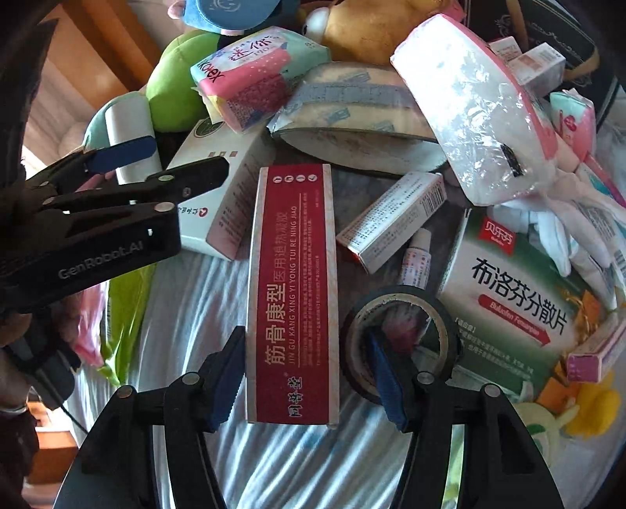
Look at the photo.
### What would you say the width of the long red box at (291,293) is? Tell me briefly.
Measured across, the long red box at (291,293) comes to 38 millimeters.

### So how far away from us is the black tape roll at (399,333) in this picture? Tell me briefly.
From the lens, the black tape roll at (399,333) is about 98 millimeters away.

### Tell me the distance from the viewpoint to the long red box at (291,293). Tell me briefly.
The camera is separated from the long red box at (291,293) by 101 millimeters.

